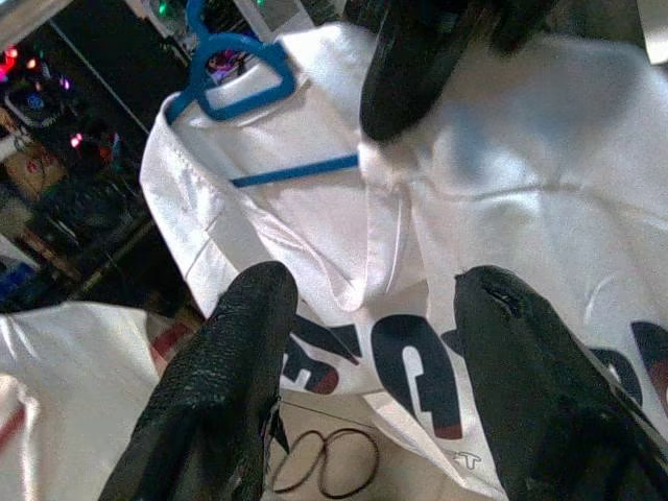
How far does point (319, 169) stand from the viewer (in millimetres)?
272

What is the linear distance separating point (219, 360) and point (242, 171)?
10.13 inches

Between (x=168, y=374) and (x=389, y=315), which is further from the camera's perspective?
(x=389, y=315)

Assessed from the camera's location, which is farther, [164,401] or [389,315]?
[389,315]

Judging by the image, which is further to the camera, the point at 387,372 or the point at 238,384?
the point at 387,372

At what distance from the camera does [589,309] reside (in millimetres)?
215

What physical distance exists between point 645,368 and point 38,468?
1.326 feet

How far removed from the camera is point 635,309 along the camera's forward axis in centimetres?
21.1

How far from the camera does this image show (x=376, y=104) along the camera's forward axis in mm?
180

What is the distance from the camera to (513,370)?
0.239 ft

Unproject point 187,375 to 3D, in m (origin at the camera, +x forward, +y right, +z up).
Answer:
(0.062, -0.022, -0.018)

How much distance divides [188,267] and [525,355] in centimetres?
34.2

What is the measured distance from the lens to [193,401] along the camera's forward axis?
0.192 feet

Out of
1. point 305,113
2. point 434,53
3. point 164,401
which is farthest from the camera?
point 305,113

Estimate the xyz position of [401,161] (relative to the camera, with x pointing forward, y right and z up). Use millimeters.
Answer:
(218, 31, 45)

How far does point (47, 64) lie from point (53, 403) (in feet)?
3.169

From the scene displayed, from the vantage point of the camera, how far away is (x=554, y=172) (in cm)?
18.8

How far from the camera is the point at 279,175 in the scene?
0.293 meters

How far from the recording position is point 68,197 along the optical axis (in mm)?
981

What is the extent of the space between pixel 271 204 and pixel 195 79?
9.7 centimetres

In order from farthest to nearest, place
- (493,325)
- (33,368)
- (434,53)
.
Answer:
(33,368) → (434,53) → (493,325)

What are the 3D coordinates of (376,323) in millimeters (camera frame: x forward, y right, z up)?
(322, 28, -55)

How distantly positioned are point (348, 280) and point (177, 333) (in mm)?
225
